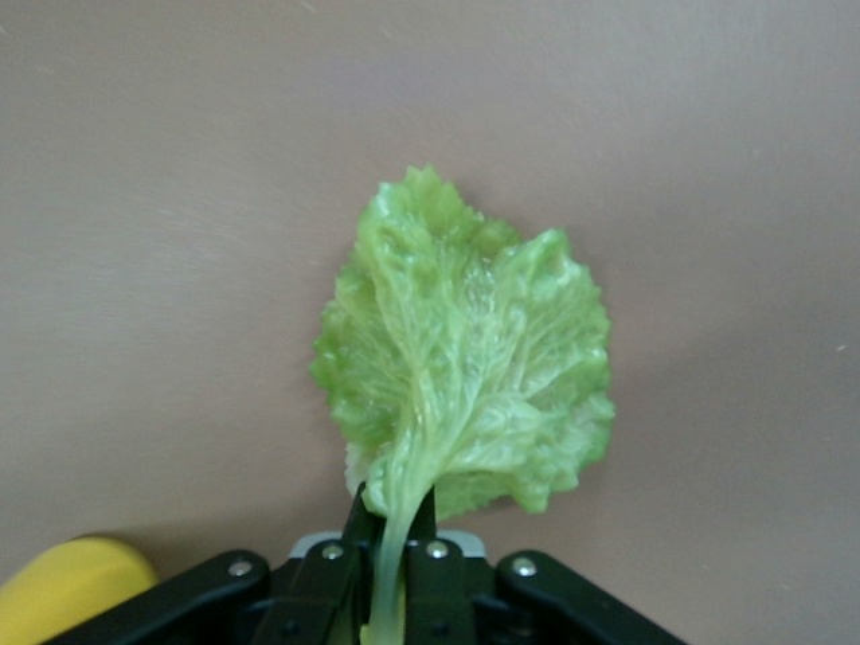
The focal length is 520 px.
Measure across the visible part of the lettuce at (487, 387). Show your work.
Physical size: about 8.5 cm
Edges: (335, 420), (607, 362)
Apparent size = sqrt((607 - 335)^2 + (420 - 362)^2) = 278 px
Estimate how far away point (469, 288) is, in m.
0.150
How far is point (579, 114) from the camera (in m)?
0.168
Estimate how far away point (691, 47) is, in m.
0.165
